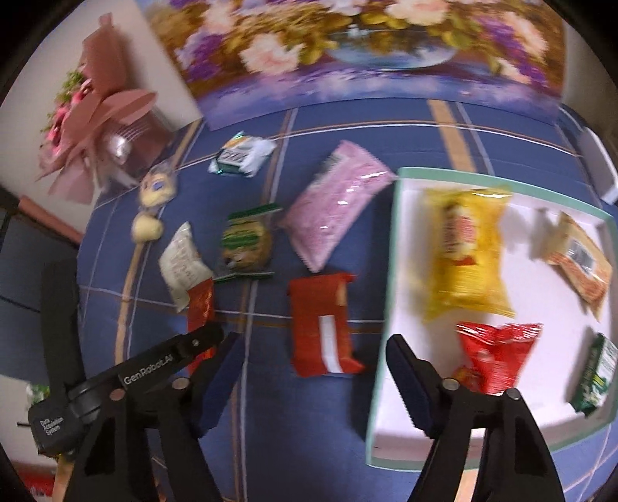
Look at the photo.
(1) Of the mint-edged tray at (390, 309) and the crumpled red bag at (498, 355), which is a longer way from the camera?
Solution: The mint-edged tray
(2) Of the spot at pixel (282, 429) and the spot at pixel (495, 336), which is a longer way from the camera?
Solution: The spot at pixel (282, 429)
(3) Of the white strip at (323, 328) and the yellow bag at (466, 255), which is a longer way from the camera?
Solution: The white strip
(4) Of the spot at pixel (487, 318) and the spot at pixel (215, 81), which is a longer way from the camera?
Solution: The spot at pixel (215, 81)
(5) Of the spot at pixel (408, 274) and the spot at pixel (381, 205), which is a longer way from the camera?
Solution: The spot at pixel (381, 205)
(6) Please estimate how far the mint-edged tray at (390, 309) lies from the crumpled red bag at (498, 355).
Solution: About 3.1 inches
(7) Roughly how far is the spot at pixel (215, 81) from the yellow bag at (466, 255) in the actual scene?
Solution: About 15.3 inches
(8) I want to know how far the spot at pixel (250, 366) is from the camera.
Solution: About 7.6 inches
